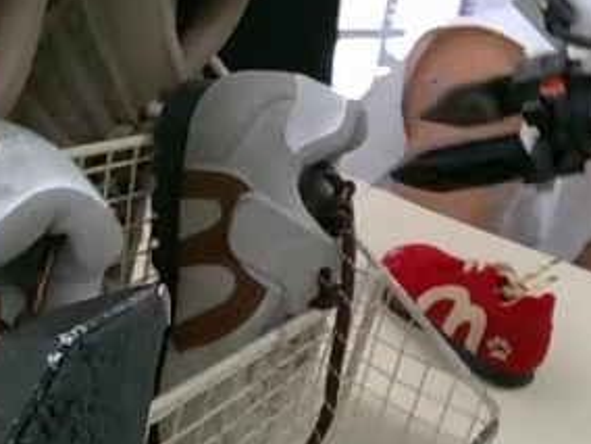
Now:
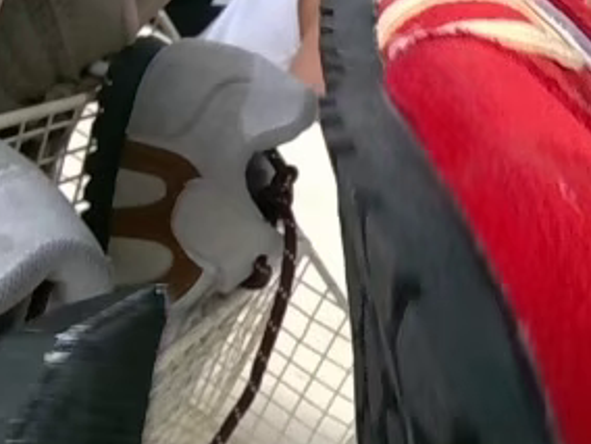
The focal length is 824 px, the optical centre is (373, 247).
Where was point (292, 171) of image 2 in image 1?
[349, 185]
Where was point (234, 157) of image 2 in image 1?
[283, 170]
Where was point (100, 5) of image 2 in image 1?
[144, 41]
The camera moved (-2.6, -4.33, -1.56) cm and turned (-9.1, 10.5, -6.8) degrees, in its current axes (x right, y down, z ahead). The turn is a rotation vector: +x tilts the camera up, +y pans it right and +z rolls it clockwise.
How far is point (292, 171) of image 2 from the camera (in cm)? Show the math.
Match in image 1: (349, 185)
Lens distortion: small
Corrected for the turn = (349, 185) rotated by (9.1, -10.5, 6.8) degrees = (209, 36)
Parallax in y = 36 - 171 = -135 px
Pixels from centre = 36 - 247 = -211 px
Depth = (focal length * move down - pixels from centre * move ahead) / parallax = (824 * (-4.33) - (-211) * (-1.56)) / (-135) = (-3567.92 - 329.16) / (-135) = -3897.08 / (-135) = 28.9 cm
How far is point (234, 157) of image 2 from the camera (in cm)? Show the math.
Match in image 1: (283, 170)
Lens distortion: small
Corrected for the turn = (283, 170) rotated by (9.1, -10.5, 6.8) degrees = (139, 9)
Parallax in y = 9 - 157 = -148 px
Pixels from centre = 9 - 247 = -238 px
Depth = (focal length * move down - pixels from centre * move ahead) / parallax = (824 * (-4.33) - (-238) * (-1.56)) / (-148) = (-3567.92 - 371.28) / (-148) = -3939.2 / (-148) = 26.6 cm
